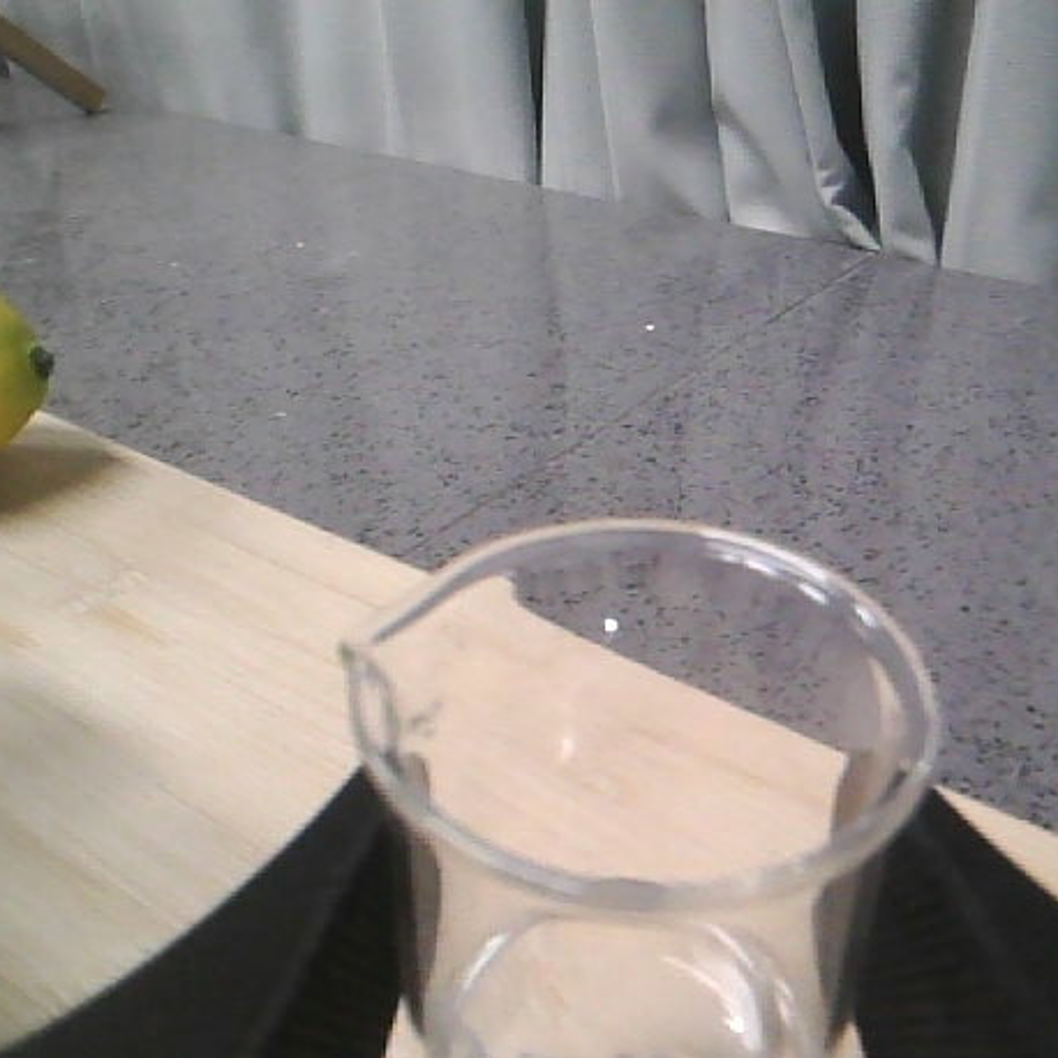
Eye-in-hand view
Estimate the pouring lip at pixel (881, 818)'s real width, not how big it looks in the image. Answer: 5.1 cm.
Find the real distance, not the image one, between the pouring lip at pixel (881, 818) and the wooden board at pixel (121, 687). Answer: 17.7 cm.
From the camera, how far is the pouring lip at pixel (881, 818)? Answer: 10.1 cm.
